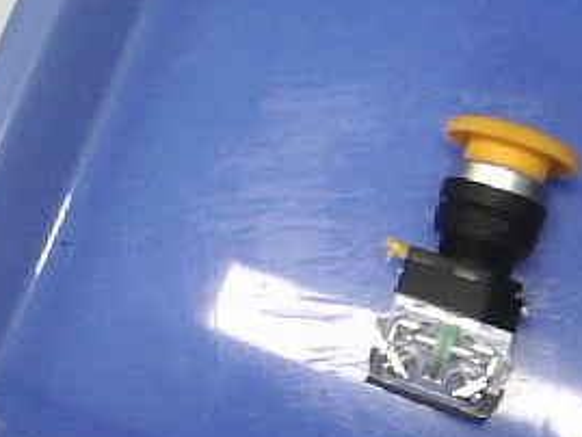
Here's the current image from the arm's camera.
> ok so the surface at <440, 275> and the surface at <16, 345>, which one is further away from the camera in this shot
the surface at <16, 345>
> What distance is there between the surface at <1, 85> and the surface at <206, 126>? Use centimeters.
5.9 cm
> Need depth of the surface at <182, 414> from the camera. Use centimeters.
30.4 cm
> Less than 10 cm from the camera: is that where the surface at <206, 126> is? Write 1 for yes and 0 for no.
0
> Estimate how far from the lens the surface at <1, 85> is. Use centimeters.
30.1 cm
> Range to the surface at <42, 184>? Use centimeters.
31.5 cm
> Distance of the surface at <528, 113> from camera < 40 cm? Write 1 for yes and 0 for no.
1
